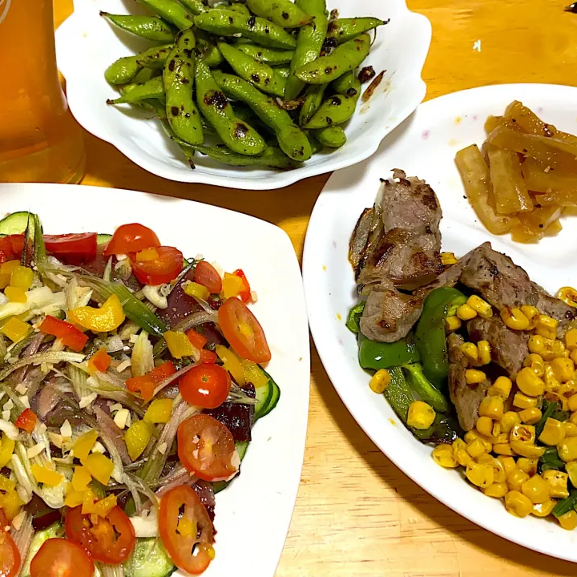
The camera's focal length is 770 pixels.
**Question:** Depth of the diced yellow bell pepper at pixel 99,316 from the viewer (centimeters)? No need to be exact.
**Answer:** Roughly 35 cm.

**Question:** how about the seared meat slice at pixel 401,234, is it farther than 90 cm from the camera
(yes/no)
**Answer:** no

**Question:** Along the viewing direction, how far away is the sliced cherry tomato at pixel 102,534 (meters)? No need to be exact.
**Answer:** It's roughly 0.32 m from the lens.

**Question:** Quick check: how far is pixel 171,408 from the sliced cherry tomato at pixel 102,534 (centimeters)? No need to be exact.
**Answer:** Straight line: 6 cm.

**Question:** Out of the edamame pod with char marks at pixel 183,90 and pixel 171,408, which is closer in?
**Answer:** I'd say pixel 171,408.

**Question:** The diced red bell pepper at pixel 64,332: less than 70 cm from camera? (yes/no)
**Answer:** yes

